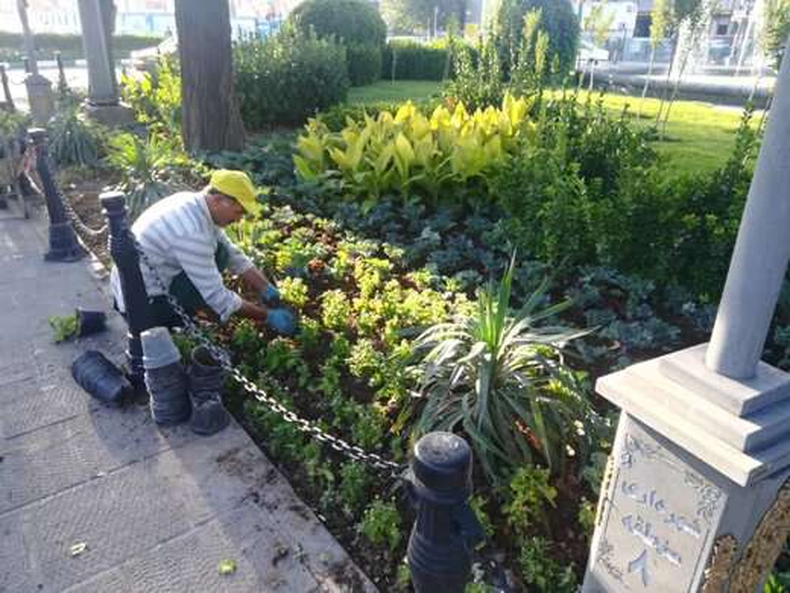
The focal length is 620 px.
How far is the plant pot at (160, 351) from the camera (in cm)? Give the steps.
Endpoints: (159, 326), (159, 368)
True span ≈ 20.4 cm
Apparent span = 368 - 326 = 42 px
Depth = focal length * true span / apparent span = 620 * 20.4 / 42 = 301.1 cm
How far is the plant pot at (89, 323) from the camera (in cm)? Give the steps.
Endpoints: (77, 323), (106, 323)
True span ≈ 19.5 cm
Apparent span = 106 - 77 = 29 px
Depth = focal length * true span / apparent span = 620 * 19.5 / 29 = 416.9 cm
